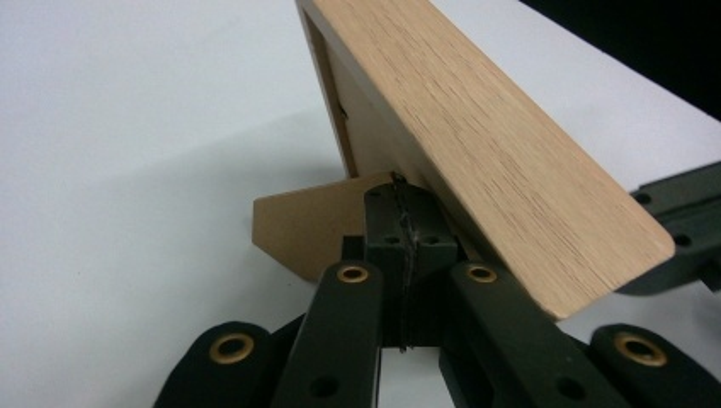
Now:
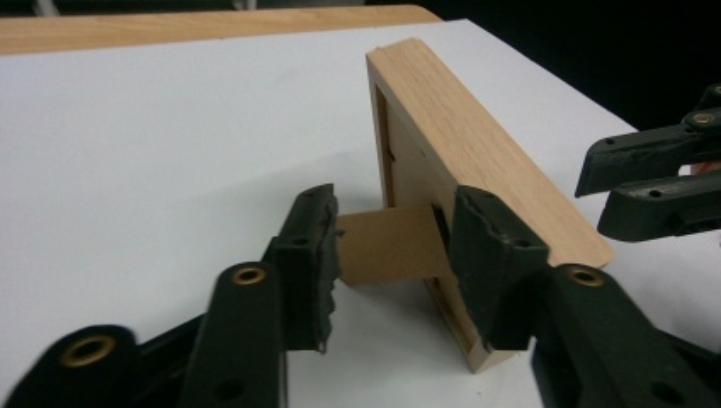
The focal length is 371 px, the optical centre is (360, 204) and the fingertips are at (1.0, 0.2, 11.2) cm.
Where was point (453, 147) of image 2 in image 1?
[409, 86]
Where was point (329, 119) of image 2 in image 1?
[282, 76]
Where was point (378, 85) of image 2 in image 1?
[310, 11]
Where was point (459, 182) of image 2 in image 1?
[420, 140]
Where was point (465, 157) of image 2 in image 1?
[428, 100]
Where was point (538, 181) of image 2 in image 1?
[541, 127]
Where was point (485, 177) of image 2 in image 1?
[459, 128]
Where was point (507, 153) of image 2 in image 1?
[493, 95]
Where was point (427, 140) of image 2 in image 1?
[373, 80]
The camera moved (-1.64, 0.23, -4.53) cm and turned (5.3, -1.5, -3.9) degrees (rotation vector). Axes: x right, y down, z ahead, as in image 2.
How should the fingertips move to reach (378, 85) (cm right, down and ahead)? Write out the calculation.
In image 1: (310, 11)
Lens distortion: small
With the camera's turn undone = (310, 11) rotated by (-5.3, 1.5, 3.9) degrees = (333, 51)
Shift in x = 333 − 378 = -45 px
Pixels from centre = 333 − 360 = -27 px
Depth = (focal length × move right − pixels from centre × move ahead) ÷ shift = (371 × (-1.64) − (-27) × (-4.53)) ÷ (-45) = (-608.44 − 122.31) ÷ (-45) = -730.75 ÷ (-45) = 16.2 cm
Right of the camera = (x − centre x) × depth ÷ focal length = (378 − 360) × 16.2 ÷ 371 = 0.8 cm
Down from the camera = (y − centre y) × depth ÷ focal length = (85 − 204) × 16.2 ÷ 371 = -5.2 cm
From the fingertips = (right, down, depth) − fingertips = (0.8, -5.2, 16.2) − (1.0, 0.2, 11.2) = (-0.2, -5.4, 5.0) cm
Would the fingertips close on that exact spot? no
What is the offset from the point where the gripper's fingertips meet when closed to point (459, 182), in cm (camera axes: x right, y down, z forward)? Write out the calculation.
In image 1: (420, 140)
Lens distortion: small
With the camera's turn undone = (420, 140) rotated by (-5.3, 1.5, 3.9) degrees = (432, 179)
Shift in x = 432 − 459 = -27 px
Pixels from centre = 432 − 360 = 72 px
Depth = (focal length × move right − pixels from centre × move ahead) ÷ shift = (371 × (-1.64) − 72 × (-4.53)) ÷ (-27) = (-608.44 − (-326.16)) ÷ (-27) = -282.28 ÷ (-27) = 10.5 cm
Right of the camera = (x − centre x) × depth ÷ focal length = (459 − 360) × 10.5 ÷ 371 = 2.8 cm
Down from the camera = (y − centre y) × depth ÷ focal length = (182 − 204) × 10.5 ÷ 371 = -0.6 cm
From the fingertips = (right, down, depth) − fingertips = (2.8, -0.6, 10.5) − (1.0, 0.2, 11.2) = (1.8, -0.8, -0.7) cm
Would the fingertips close on that exact spot? yes
